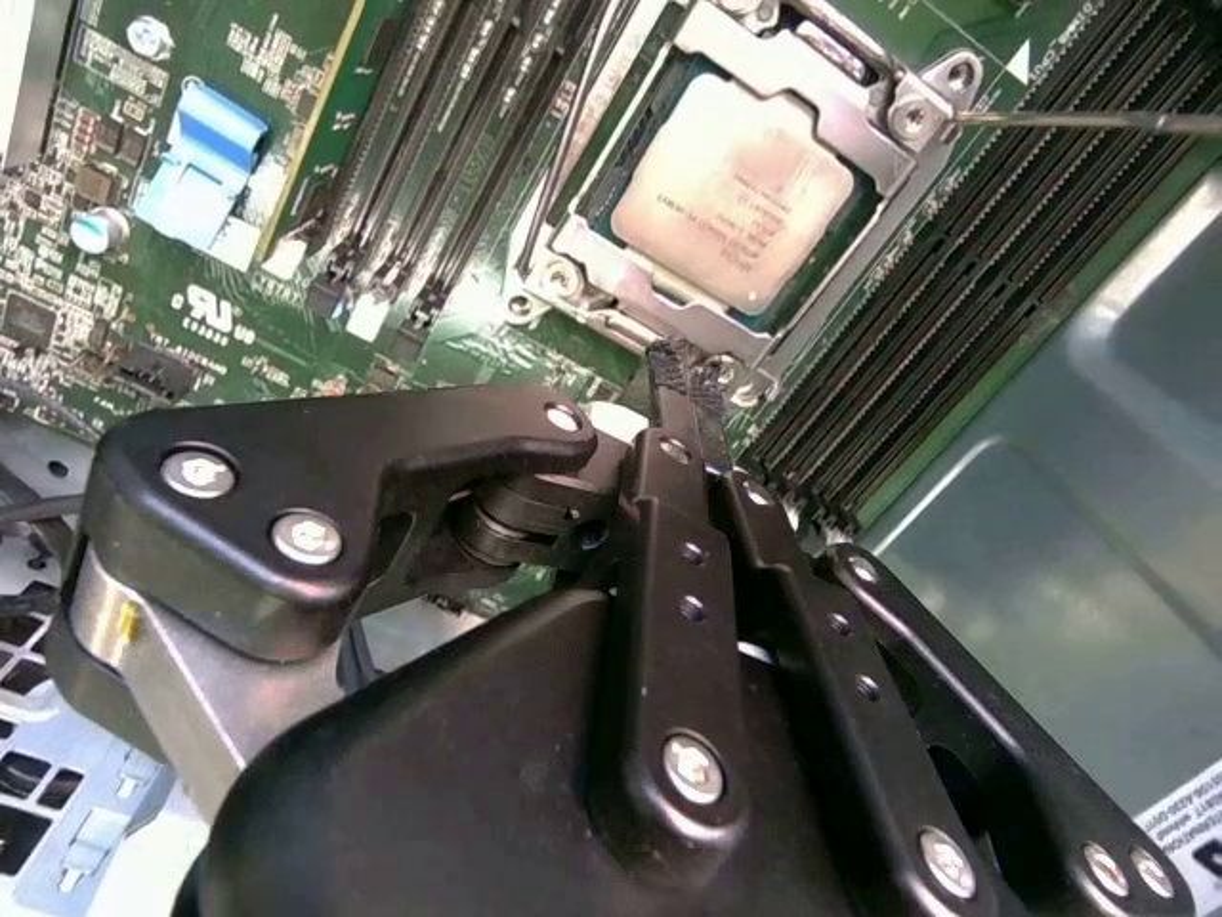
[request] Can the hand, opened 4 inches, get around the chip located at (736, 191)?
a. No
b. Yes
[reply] b
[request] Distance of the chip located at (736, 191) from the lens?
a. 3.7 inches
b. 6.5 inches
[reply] b
